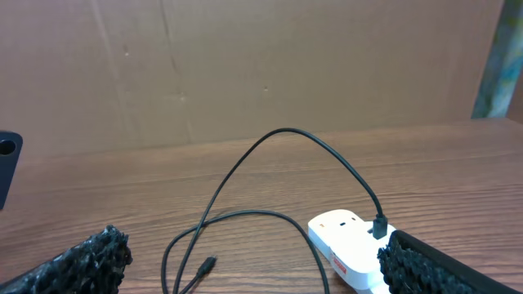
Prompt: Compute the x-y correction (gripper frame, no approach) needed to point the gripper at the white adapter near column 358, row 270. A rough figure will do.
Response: You'd move 9 cm to the right and 12 cm down.

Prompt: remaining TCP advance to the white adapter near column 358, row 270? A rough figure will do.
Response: Looks like 9 cm.

